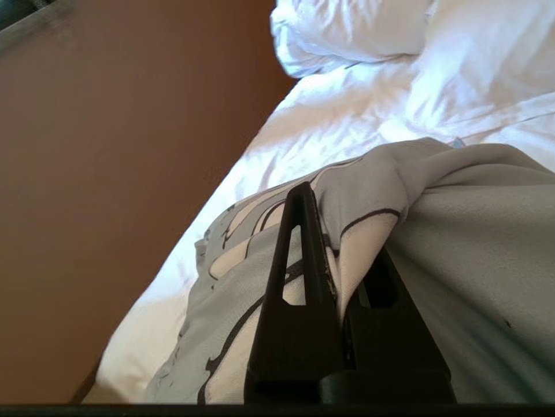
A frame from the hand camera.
1. Could you estimate how far the spot at x=154, y=62 is from the camera? A rough figure will do. Don't use digits.
Five feet.
2. The spot at x=73, y=190 — depth? A rough figure will do. Don't use digits.
Five feet.
3. Which has the lower depth value, the spot at x=48, y=40 or the spot at x=288, y=58?
The spot at x=288, y=58.
